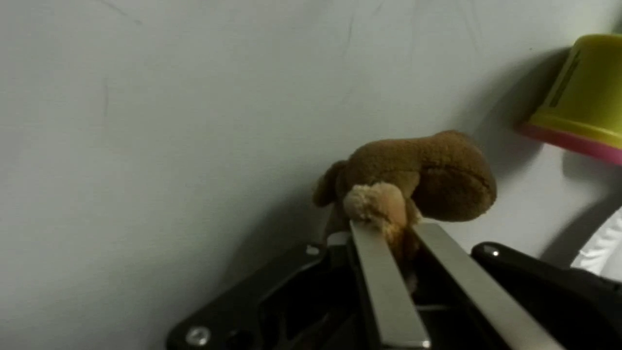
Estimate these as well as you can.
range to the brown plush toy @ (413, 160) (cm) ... 13.9
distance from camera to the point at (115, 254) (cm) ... 21.7
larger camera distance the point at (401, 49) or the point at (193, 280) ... point at (193, 280)
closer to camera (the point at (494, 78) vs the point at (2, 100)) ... point at (2, 100)
